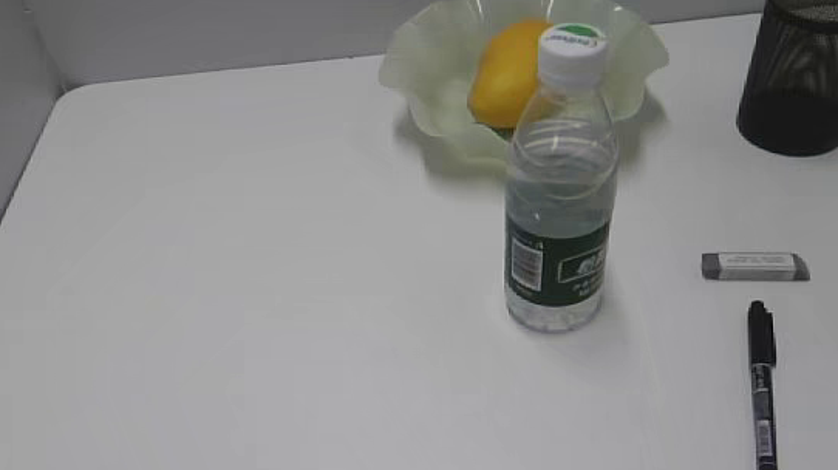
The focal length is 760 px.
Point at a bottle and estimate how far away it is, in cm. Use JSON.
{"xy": [563, 144], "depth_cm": 36.5}
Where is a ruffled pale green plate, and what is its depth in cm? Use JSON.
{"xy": [433, 51], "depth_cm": 61.5}
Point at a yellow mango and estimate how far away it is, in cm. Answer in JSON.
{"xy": [506, 82], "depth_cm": 55.5}
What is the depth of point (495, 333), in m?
0.457
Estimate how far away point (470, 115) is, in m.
0.598
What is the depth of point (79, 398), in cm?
44.6
